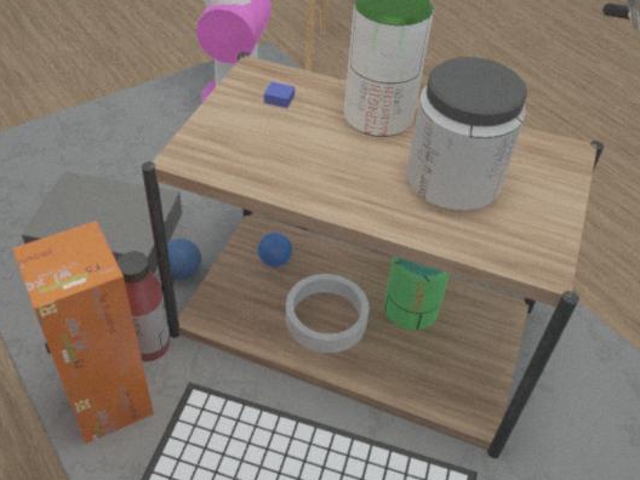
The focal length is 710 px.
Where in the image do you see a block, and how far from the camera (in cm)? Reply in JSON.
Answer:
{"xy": [279, 95], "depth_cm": 67.4}

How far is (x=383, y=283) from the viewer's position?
0.842m

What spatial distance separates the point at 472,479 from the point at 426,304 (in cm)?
17.8

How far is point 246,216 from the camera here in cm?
90.5

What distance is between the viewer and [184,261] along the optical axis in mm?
815

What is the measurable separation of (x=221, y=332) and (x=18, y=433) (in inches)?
42.73

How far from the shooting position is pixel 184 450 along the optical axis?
0.687 metres

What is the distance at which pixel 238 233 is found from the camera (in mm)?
884

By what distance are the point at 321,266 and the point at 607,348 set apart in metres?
0.337

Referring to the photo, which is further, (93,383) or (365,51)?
(93,383)

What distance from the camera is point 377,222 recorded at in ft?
1.905

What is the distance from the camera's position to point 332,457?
2.259ft

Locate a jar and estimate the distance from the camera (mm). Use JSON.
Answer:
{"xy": [466, 132], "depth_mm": 531}

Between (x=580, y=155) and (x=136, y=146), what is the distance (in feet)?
2.033

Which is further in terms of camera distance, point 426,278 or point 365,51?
point 426,278

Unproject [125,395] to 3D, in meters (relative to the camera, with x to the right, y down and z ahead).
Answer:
(-0.187, 0.150, 0.677)

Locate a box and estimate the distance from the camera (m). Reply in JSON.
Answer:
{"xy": [87, 327], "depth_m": 0.584}

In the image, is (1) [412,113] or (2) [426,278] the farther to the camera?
(2) [426,278]

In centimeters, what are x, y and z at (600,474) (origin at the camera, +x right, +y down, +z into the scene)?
(27.5, 23.0, 71.3)

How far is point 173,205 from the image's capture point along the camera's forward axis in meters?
0.880
